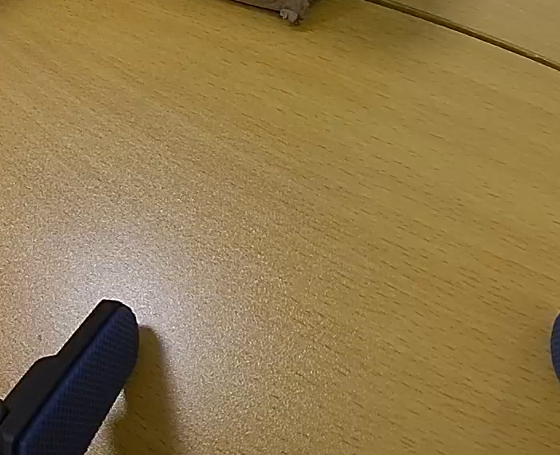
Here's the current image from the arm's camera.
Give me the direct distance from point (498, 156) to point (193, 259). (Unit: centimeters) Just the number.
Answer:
9.1
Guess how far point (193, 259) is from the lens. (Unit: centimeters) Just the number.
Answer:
12.7
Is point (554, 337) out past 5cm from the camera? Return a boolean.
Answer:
True
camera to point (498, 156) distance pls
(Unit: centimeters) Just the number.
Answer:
13.2
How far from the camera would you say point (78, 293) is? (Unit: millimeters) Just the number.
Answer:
125
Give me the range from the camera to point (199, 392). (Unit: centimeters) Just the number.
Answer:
11.0
